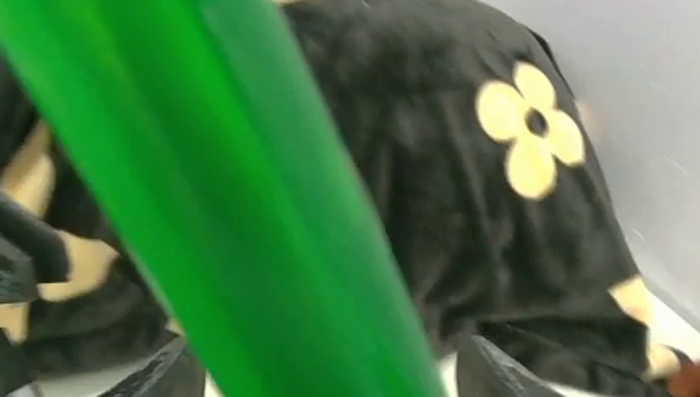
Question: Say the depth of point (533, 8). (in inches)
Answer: It's roughly 28.0 inches from the lens.

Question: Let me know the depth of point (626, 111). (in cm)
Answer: Roughly 66.0 centimeters from the viewpoint.

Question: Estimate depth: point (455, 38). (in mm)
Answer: 525 millimeters or so.

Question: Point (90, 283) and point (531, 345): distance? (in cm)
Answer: The distance is about 33.5 centimeters.

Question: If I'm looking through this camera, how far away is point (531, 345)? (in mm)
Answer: Depth: 537 millimeters.

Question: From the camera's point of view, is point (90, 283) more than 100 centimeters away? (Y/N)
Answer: N

